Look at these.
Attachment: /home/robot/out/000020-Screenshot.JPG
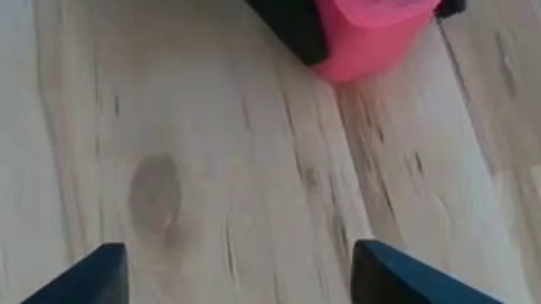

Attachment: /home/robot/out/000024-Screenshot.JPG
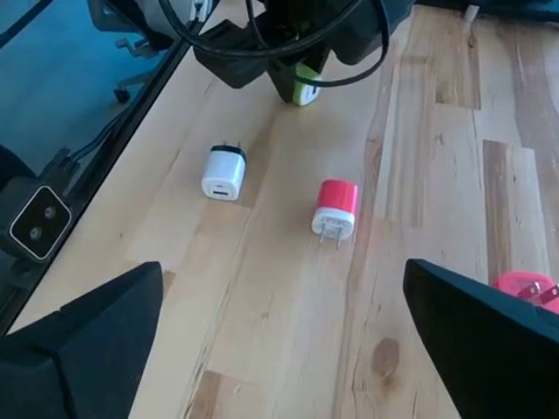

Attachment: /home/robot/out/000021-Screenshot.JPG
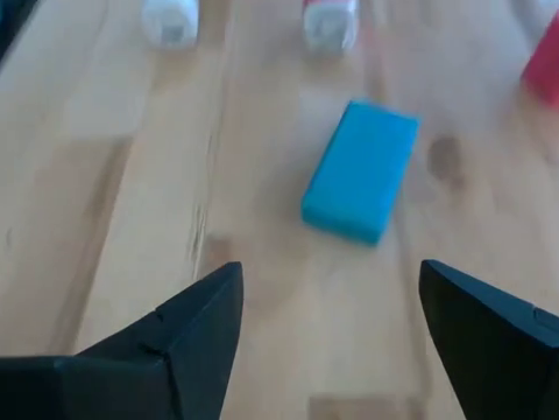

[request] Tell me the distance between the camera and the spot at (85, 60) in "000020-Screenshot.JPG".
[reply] 209 millimetres
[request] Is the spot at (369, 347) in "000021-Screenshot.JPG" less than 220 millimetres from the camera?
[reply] yes
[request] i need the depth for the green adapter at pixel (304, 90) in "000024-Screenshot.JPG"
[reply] 365 millimetres
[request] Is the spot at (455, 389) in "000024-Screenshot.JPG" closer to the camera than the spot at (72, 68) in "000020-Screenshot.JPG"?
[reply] yes
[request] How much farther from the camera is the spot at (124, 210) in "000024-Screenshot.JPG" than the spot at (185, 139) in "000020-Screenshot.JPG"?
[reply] 99 millimetres
